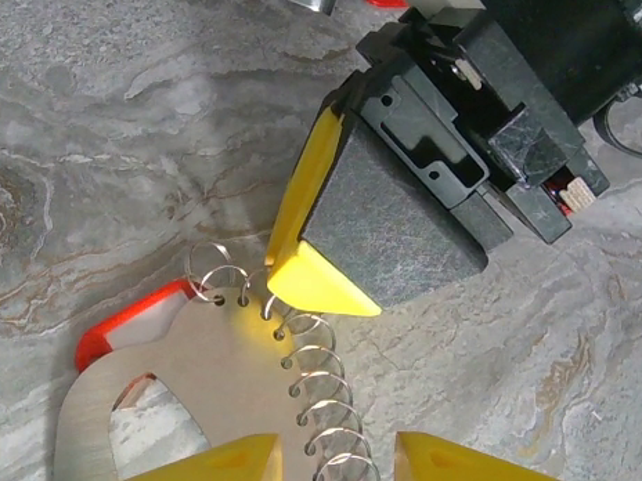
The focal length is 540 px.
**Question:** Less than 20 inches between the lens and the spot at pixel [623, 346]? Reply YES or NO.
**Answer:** YES

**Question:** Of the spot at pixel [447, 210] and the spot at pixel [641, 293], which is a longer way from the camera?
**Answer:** the spot at pixel [641, 293]

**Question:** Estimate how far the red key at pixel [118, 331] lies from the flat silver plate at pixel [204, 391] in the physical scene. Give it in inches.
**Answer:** about 1.3 inches

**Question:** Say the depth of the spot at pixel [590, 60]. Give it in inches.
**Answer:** about 5.9 inches

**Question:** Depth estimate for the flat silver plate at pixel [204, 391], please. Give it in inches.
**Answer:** about 7.0 inches

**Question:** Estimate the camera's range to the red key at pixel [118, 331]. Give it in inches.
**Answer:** about 6.9 inches

